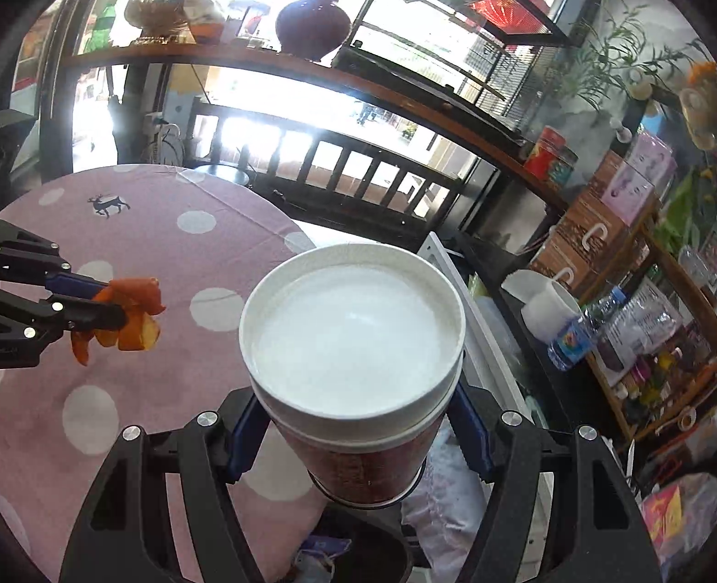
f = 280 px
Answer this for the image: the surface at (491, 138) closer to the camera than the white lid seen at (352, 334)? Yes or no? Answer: No.
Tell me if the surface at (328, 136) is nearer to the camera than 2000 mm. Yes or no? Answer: Yes.
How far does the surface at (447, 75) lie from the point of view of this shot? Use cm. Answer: 74 cm.
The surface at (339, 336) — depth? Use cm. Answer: 8 cm.
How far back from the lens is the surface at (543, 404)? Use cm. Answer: 37 cm.
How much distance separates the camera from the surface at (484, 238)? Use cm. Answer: 115 cm.
